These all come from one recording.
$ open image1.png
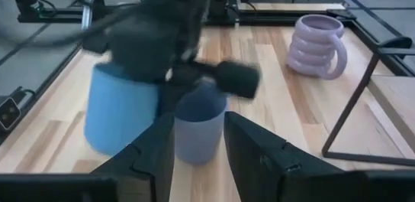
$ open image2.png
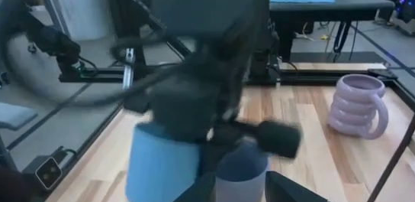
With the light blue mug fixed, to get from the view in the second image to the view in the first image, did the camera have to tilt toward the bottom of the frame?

yes

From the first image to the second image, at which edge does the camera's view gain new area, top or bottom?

top

